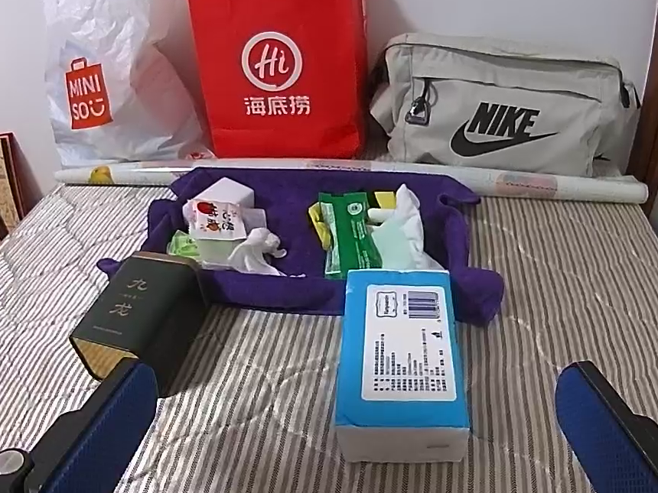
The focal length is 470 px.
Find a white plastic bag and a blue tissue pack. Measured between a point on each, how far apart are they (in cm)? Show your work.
White plastic bag: pixel (119, 102), depth ≈ 58.2 cm
Blue tissue pack: pixel (400, 395), depth ≈ 29.7 cm
Offset across the image ≈ 45.9 cm
Depth offset = 58.2 - 29.7 = 28.5 cm
Distance = √(offset across the image² + depth offset²) = √(45.9² + 28.5²) = 54.0 cm
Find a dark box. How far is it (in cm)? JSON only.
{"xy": [149, 312], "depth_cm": 35.8}
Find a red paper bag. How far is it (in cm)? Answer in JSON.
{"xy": [281, 50], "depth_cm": 59.1}
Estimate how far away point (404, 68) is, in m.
0.607
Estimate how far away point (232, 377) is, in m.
0.380
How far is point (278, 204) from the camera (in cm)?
58.8
